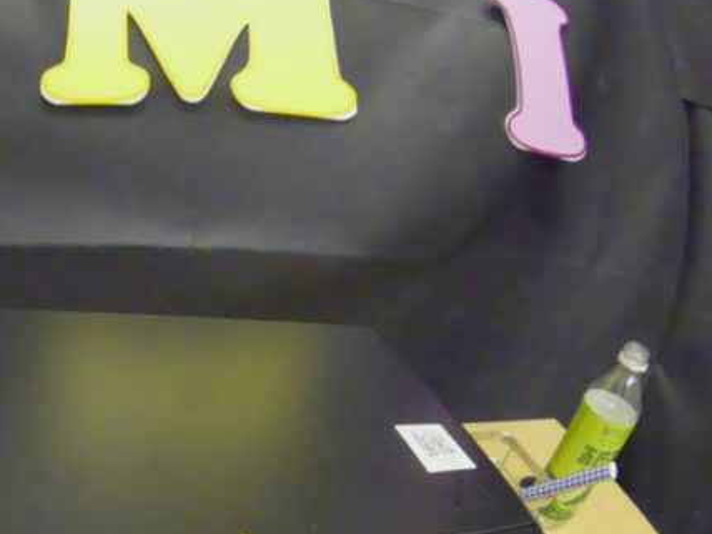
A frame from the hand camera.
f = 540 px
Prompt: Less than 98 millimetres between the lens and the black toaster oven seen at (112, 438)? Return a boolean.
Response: False

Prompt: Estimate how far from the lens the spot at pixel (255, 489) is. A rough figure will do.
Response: 175 millimetres.

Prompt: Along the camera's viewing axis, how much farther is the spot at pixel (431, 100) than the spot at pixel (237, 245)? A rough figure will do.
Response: 92 millimetres.

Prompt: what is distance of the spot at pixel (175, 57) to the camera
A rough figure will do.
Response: 533 millimetres.

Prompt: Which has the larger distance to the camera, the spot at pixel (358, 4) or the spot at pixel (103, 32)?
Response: The spot at pixel (358, 4).

